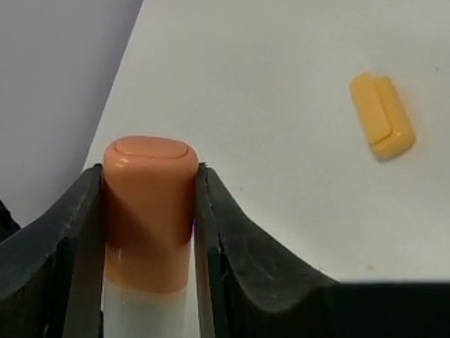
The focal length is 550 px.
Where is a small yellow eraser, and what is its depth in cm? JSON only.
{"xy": [380, 114], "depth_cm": 27.6}
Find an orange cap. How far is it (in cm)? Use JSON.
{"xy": [147, 182], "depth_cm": 13.2}
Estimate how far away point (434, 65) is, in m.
0.273
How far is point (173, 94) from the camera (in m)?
0.479
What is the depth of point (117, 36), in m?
0.610
